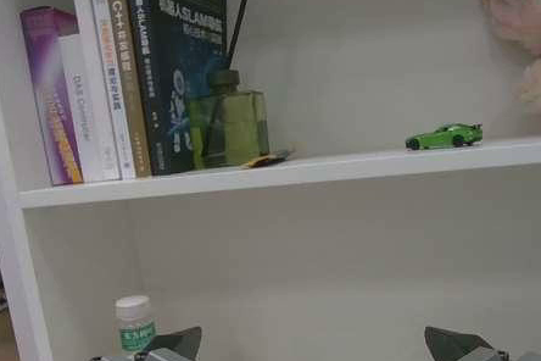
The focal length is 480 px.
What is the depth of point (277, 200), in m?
0.726
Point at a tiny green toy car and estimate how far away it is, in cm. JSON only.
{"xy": [456, 134], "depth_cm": 49.9}
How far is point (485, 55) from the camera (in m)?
0.641
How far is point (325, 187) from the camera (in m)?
0.709
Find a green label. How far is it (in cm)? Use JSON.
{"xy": [137, 338], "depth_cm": 55.8}
